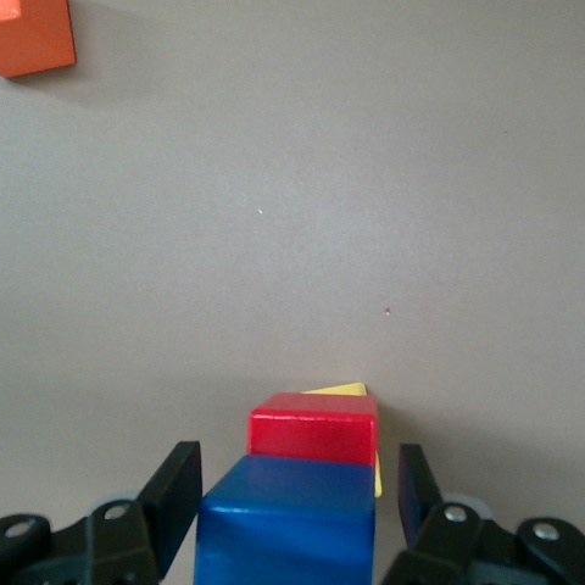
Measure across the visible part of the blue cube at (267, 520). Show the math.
Actual size ≈ 4.9 cm
Edges: (199, 520), (373, 520)
Apparent size = 373 − 199 = 174 px
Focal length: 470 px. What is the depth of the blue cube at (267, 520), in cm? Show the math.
Depth = focal length × actual size ÷ apparent size = 470 × 4.9 ÷ 174 = 13.2 cm
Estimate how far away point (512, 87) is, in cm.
27.5
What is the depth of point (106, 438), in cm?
28.3
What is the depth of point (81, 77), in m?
0.295
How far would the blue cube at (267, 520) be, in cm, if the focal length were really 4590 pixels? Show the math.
Depth = focal length × actual size ÷ apparent size = 4590 × 4.9 ÷ 174 = 129.3 cm
